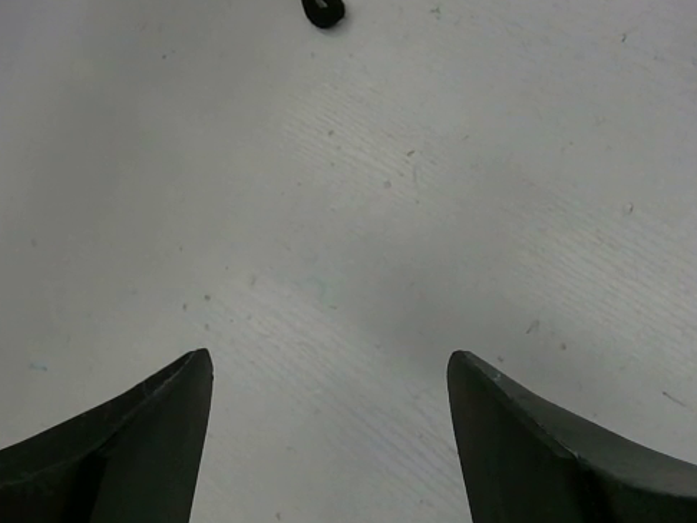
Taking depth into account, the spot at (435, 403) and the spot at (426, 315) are 0.042 meters apart.
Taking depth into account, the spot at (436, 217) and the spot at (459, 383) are 0.143 meters apart.
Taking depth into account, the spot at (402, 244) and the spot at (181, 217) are 0.129 meters apart.
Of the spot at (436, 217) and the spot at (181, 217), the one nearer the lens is the spot at (436, 217).
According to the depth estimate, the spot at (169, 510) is 0.108 meters from the camera.
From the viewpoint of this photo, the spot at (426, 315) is 0.270 meters away.
